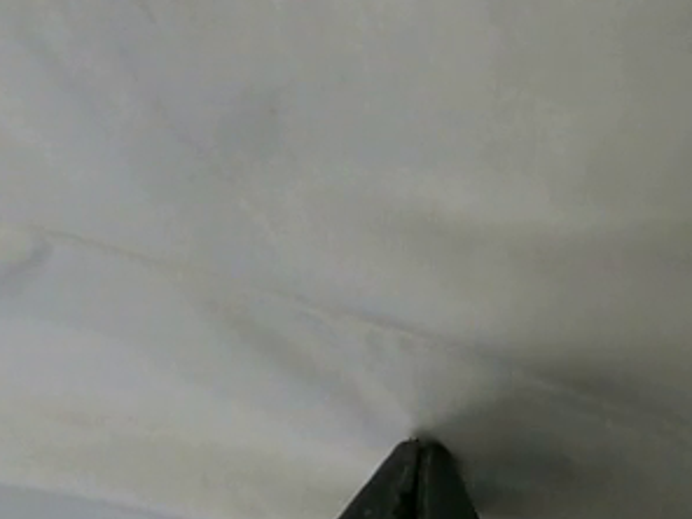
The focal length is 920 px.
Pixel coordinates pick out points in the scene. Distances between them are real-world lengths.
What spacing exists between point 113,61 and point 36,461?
4.94 inches

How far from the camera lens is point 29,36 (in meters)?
0.143

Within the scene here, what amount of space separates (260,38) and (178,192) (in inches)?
1.34

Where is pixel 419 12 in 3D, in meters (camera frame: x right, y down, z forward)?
(0.009, -0.027, 0.105)

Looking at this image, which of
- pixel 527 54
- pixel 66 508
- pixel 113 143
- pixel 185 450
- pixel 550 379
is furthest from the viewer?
pixel 66 508

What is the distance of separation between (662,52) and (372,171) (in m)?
0.043

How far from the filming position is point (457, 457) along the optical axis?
0.478ft

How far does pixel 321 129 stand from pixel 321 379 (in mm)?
47

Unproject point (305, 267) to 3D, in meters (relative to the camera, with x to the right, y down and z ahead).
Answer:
(-0.006, 0.001, 0.139)

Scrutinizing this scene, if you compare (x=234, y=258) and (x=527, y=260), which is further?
(x=234, y=258)

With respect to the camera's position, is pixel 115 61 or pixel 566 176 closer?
pixel 566 176

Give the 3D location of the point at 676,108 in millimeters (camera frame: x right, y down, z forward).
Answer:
(35, -16, 95)

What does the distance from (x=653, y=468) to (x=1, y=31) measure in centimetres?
11.5

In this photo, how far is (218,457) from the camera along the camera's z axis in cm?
18.5

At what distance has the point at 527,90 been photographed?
0.340 ft

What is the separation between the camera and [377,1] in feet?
0.353

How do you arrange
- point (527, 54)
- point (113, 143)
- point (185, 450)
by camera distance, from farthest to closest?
point (185, 450) > point (113, 143) > point (527, 54)

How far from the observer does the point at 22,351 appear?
0.201m

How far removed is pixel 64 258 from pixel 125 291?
13 millimetres

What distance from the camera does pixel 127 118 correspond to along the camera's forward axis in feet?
0.466

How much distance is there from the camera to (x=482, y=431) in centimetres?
13.8

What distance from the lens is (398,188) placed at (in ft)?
0.399
